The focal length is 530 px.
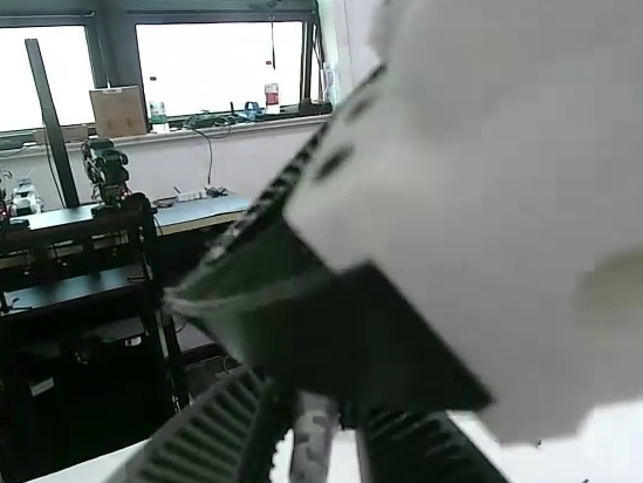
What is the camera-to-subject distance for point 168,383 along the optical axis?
57.04 inches

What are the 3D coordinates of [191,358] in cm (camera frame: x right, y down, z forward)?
(-51.7, 46.4, 210.1)

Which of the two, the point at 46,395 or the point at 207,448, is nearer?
the point at 207,448

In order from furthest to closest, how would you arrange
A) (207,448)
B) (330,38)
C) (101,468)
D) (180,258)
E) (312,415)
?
(330,38)
(180,258)
(101,468)
(312,415)
(207,448)

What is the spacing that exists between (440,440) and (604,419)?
1.210ft

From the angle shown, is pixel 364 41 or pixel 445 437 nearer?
pixel 445 437

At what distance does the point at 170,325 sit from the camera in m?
1.311

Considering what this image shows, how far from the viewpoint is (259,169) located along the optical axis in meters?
2.110

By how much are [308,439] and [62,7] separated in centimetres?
211.0

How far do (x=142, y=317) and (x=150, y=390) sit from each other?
8.75 inches

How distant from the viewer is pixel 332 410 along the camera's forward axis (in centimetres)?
11.7

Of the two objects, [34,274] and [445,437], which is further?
[34,274]

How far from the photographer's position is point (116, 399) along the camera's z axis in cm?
143.5

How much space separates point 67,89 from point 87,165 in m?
0.883

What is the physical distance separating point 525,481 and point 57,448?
1.328 m

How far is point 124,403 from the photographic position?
1.440 meters

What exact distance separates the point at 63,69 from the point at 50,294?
103.3cm

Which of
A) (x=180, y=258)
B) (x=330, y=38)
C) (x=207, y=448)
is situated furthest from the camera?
(x=330, y=38)

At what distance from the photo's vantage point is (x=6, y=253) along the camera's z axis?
1097 mm

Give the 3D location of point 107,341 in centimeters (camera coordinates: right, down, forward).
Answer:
(-58.9, 27.6, 146.3)

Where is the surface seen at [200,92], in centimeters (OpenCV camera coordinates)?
(-46.7, -57.8, 207.2)

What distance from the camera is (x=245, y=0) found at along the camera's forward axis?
204.0cm

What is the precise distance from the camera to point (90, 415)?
4.572 ft
